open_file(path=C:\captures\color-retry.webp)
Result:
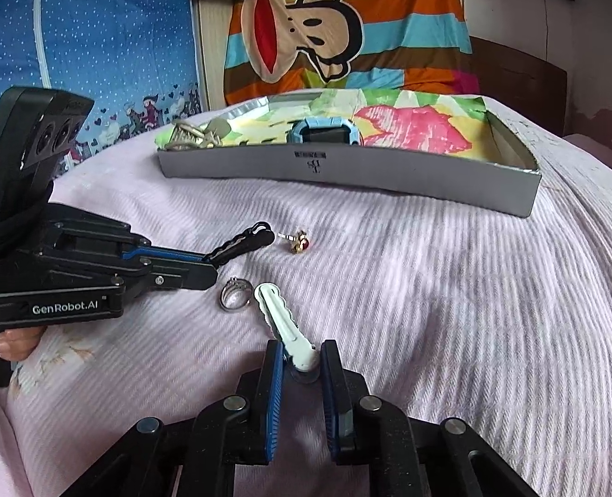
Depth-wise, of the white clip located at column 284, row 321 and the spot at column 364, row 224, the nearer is the white clip located at column 284, row 321.
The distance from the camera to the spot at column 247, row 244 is 0.171 m.
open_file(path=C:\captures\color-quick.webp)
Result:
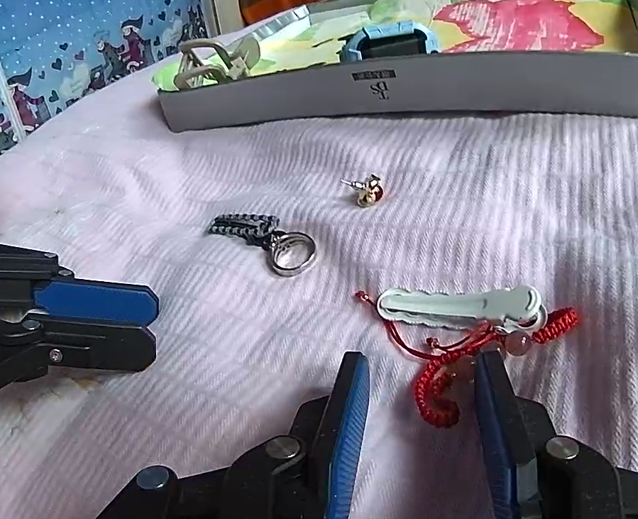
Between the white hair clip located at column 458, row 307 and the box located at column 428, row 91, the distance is 0.122 m.
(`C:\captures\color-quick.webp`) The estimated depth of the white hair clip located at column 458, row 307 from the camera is 0.134 m.
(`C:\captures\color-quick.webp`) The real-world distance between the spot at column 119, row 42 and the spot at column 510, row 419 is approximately 1.205 m.
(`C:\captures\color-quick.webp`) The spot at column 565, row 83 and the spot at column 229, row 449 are 0.200 m apart.
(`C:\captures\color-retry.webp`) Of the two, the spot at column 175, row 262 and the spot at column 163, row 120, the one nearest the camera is the spot at column 175, row 262.
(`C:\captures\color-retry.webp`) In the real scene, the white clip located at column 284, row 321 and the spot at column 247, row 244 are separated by 0.063 m, point to point.
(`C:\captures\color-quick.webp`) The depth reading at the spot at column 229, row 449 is 0.119 m.
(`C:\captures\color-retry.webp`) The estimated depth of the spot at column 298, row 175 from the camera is 0.211 m.
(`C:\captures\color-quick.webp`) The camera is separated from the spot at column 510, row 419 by 0.080 m.
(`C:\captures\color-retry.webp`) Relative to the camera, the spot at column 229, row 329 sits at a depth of 0.135 m.
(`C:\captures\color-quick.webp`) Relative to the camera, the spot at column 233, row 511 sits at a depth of 0.064 m.
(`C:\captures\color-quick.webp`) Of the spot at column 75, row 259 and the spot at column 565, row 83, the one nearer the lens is the spot at column 565, row 83.
